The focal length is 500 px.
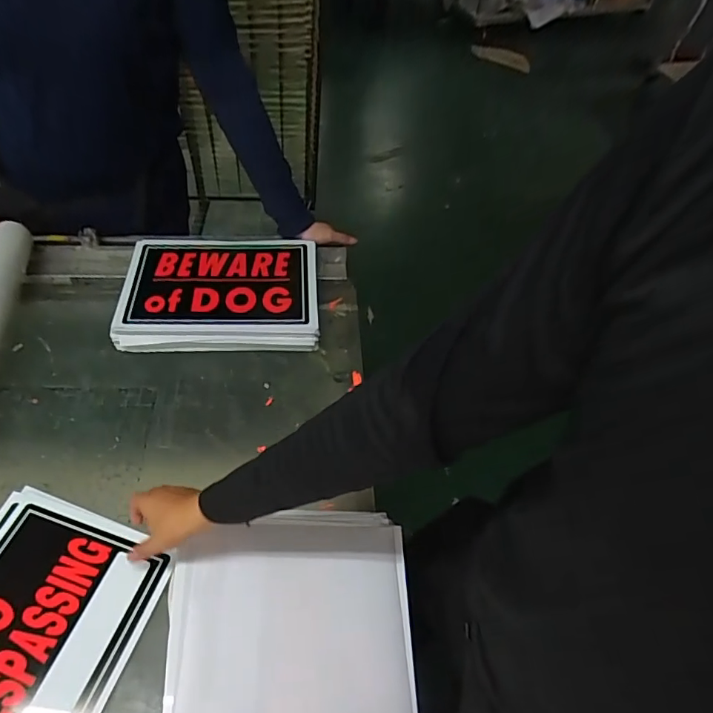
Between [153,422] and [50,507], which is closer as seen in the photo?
[50,507]

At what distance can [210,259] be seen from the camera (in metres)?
0.978

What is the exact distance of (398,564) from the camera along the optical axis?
59.2 cm

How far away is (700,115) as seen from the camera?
243 millimetres

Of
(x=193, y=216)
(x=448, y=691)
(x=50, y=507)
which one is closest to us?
(x=448, y=691)

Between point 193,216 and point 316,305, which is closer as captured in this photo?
point 316,305

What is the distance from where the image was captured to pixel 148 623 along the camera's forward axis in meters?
0.532

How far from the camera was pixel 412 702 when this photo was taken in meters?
0.467

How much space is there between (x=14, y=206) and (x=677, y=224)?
116.8cm

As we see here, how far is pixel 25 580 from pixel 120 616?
0.139m

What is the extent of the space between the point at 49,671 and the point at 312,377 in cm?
56.7

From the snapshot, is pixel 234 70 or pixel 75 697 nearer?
pixel 75 697

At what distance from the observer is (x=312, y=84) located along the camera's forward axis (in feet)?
6.508

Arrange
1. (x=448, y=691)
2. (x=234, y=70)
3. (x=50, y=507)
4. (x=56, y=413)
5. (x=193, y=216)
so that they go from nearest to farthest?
1. (x=448, y=691)
2. (x=50, y=507)
3. (x=56, y=413)
4. (x=234, y=70)
5. (x=193, y=216)

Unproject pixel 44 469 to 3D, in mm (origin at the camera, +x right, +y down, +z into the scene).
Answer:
(-472, 170, 667)

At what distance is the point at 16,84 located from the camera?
0.911 m

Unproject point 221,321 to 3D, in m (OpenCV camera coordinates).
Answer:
(-0.244, -0.057, 0.868)

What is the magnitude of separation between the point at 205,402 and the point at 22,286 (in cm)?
50.4

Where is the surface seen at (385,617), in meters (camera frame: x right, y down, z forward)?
(0.031, 0.289, 0.517)

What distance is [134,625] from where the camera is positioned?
0.531 m

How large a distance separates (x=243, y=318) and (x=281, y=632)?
1.808 feet

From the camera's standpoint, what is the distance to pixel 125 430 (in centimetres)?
73.4

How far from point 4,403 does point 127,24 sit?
0.640m
